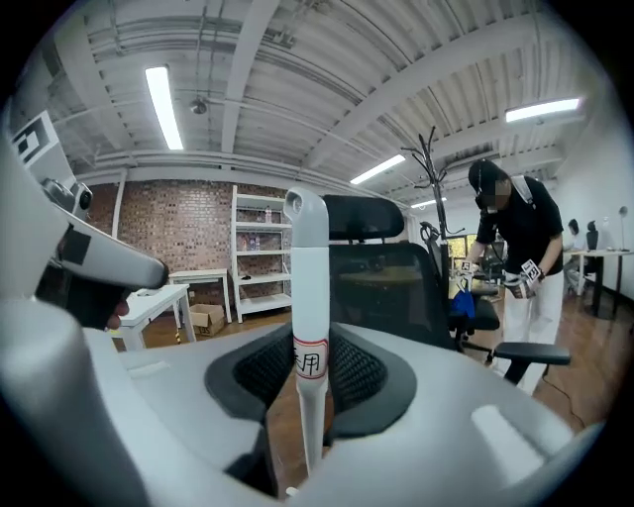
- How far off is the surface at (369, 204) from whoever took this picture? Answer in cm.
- 50.3cm.
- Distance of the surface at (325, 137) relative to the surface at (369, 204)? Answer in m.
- 2.410m.
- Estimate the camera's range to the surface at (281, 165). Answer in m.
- 2.384m.
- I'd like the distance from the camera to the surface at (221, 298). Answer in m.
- 2.232m.
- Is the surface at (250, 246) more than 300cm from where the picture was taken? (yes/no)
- No.
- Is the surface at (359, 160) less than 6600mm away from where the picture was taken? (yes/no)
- Yes.
